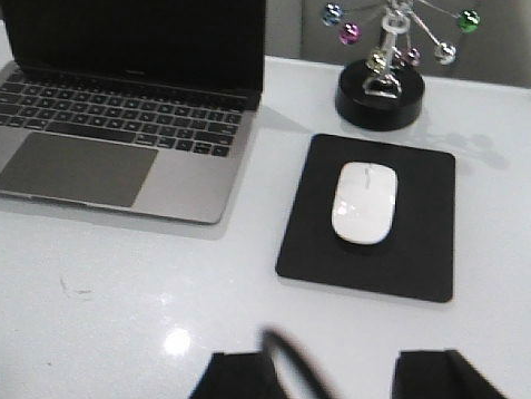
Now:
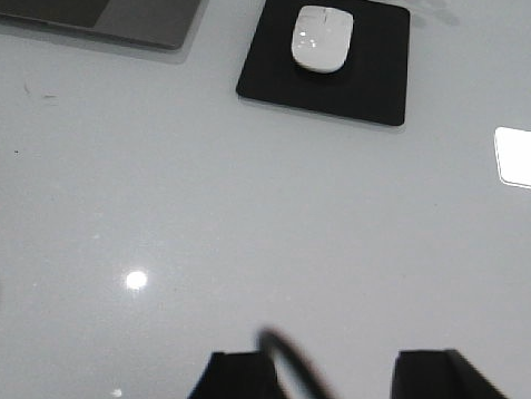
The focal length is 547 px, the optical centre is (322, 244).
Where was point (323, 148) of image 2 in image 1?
[367, 339]
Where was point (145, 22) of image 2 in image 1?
[183, 196]
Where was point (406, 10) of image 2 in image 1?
[451, 156]
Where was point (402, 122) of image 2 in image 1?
[450, 297]
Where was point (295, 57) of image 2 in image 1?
[336, 229]
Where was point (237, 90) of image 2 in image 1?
[276, 269]
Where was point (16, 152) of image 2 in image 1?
[49, 364]
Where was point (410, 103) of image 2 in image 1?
[458, 271]
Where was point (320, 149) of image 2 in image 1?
[364, 340]
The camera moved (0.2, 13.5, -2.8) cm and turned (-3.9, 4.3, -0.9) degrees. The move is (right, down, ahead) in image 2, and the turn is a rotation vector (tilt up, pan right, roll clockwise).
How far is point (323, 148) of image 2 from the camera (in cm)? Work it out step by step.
Match in image 1: (367, 339)
Lens distortion: small
With the camera's turn undone = (367, 339) rotated by (3.9, -4.3, 0.9) degrees = (324, 301)
Shift in y = 301 − 148 = 153 px
Pixels from centre = 301 − 244 = 57 px
Depth = (focal length × move down − pixels from centre × move ahead) / shift = (547 × 13.5 − 57 × (-2.8)) / 153 = (7384.5 − (-159.6)) / 153 = 7544.1 / 153 = 49.3 cm
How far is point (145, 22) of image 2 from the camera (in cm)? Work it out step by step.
Match in image 1: (183, 196)
Lens distortion: small
With the camera's turn undone = (183, 196) rotated by (3.9, -4.3, 0.9) degrees = (138, 154)
Shift in y = 154 − 22 = 132 px
Pixels from centre = 154 − 244 = -90 px
Depth = (focal length × move down − pixels from centre × move ahead) / shift = (547 × 13.5 − (-90) × (-2.8)) / 132 = (7384.5 − 252) / 132 = 7132.5 / 132 = 54.0 cm
